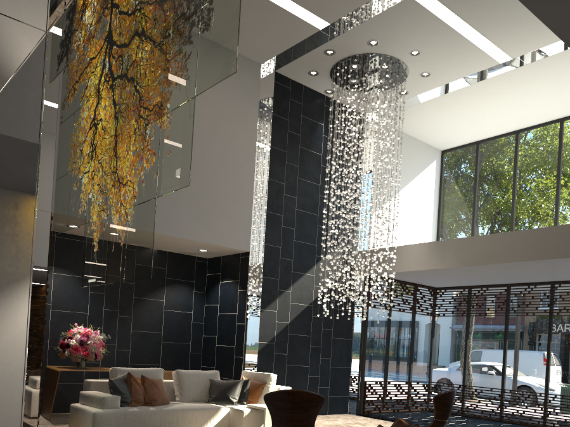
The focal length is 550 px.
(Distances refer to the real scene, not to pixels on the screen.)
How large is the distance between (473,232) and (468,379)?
3144 mm

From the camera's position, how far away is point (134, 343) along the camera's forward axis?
893cm

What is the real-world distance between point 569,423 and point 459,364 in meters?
2.50

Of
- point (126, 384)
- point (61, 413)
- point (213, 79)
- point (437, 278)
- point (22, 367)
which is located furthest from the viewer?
point (437, 278)

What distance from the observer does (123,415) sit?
18.9ft

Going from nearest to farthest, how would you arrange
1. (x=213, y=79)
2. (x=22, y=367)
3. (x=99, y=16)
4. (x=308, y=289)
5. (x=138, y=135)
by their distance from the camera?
(x=22, y=367) → (x=213, y=79) → (x=138, y=135) → (x=99, y=16) → (x=308, y=289)

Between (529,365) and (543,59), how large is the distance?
537cm

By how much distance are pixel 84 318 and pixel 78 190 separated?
13.1ft

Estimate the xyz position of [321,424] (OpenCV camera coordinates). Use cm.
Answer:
(61, 341, 851)

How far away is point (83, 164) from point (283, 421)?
297 centimetres

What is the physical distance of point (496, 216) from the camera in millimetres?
11760

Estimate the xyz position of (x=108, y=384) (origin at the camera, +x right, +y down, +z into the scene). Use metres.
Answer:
(-2.04, 1.94, 6.03)

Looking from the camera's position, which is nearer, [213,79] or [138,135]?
[213,79]

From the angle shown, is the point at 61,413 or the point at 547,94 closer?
the point at 61,413

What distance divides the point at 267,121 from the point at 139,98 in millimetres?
5565

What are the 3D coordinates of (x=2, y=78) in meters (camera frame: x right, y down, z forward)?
(-1.41, -0.65, 2.93)

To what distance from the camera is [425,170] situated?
12.7m

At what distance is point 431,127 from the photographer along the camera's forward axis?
12.0 metres

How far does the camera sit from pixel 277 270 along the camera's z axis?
9526 mm

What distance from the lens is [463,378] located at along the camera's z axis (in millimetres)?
11310

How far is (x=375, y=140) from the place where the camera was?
9367 millimetres

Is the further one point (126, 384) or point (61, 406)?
point (61, 406)

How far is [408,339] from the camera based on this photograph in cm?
1163
